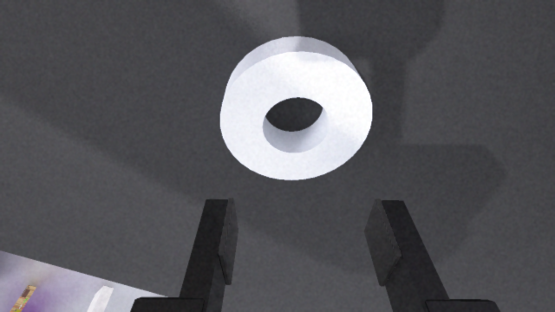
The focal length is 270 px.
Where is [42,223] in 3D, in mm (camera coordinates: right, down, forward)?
(-176, 50, 202)

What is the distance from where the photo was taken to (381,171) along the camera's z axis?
17.6 centimetres

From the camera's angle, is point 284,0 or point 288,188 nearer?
point 284,0

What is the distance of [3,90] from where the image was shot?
13.2 centimetres

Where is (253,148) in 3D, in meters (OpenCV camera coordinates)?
(-0.012, -0.004, 0.136)

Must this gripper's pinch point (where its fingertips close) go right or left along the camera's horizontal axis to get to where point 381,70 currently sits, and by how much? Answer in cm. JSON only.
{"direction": "right", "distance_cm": 4.1}

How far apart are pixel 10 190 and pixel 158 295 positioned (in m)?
2.37

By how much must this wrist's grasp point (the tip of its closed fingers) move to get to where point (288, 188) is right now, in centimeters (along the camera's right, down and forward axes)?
(-0.2, -0.1, 7.9)

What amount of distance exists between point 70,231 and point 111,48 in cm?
16.4

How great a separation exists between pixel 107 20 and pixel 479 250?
1.052 ft

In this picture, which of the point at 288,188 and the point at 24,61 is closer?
the point at 24,61

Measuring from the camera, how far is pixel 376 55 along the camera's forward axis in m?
0.13

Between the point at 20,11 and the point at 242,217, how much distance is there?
6.34 inches

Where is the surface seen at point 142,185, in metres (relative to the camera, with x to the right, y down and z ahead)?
(-0.089, 0.020, 0.179)

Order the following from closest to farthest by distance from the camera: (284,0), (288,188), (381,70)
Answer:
(284,0) < (381,70) < (288,188)

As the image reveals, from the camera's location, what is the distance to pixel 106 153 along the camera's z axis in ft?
0.53

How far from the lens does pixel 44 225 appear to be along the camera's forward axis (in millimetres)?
204

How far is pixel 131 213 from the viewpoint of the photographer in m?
0.20

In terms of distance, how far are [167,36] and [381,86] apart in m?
0.10

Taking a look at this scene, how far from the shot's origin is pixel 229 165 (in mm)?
169

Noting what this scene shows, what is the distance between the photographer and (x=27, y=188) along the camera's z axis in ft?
0.58

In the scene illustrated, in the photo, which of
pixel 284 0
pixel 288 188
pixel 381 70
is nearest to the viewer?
pixel 284 0

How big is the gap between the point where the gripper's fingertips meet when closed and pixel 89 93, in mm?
121

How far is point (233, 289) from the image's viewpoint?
28.3cm

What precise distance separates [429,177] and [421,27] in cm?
10.2
